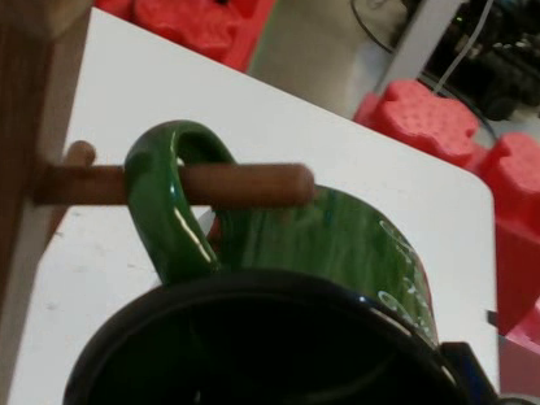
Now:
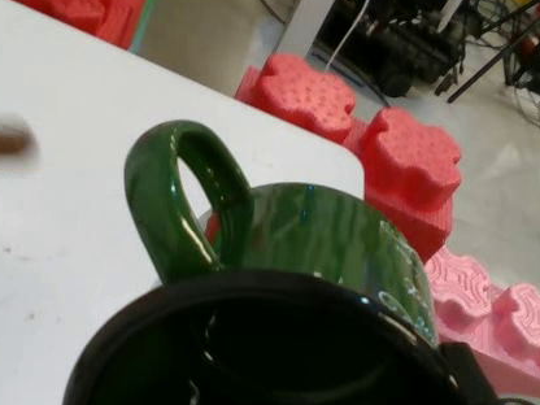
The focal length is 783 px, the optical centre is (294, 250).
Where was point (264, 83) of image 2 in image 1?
[384, 108]
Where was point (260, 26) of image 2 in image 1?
[362, 52]
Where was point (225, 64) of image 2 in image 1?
[328, 88]
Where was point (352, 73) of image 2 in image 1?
[454, 96]
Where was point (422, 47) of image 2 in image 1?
[528, 70]
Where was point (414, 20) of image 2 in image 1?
[519, 43]
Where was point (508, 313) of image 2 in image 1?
out of view
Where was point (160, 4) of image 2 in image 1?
[265, 32]
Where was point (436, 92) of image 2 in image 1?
out of view
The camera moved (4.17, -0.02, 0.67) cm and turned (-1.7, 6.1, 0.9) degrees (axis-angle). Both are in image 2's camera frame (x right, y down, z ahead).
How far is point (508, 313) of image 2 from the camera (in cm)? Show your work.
Same point in image 1: out of view, so can't triangulate
Estimated depth ≈ 114.8 cm
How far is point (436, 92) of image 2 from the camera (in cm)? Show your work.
Same point in image 1: out of view, so can't triangulate
Estimated depth ≈ 249.0 cm
